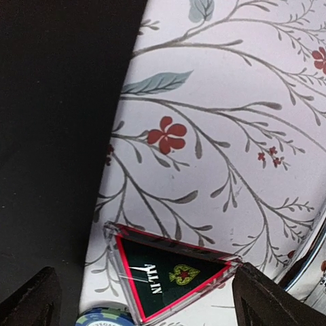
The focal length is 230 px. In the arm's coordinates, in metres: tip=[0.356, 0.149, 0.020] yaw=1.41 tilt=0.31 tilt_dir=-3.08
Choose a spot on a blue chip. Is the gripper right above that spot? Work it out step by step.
Blue chip: at (103, 318)
Going straight down, the gripper lands at: (148, 270)
Error right in the picture ≈ -0.025 m
Error up in the picture ≈ -0.034 m
Picture right, in the arm's axes = (cos(yaw), sin(yaw)) = (cos(1.41), sin(1.41)) = (0.160, 0.987)
Picture up, in the arm's axes = (-sin(yaw), cos(yaw)) = (-0.987, 0.160)
Move = error right × picture right + error up × picture up = -0.025 × (0.160, 0.987) + (-0.034) × (-0.987, 0.160) = (0.030, -0.030) m
New position = tip + move = (0.356, 0.149) + (0.030, -0.030) = (0.386, 0.119) m
Length of the move = √(0.030² + (-0.030)²) = 0.042 m
Lined up (within 0.02 m)? 0.042 ≥ 0.02, so no
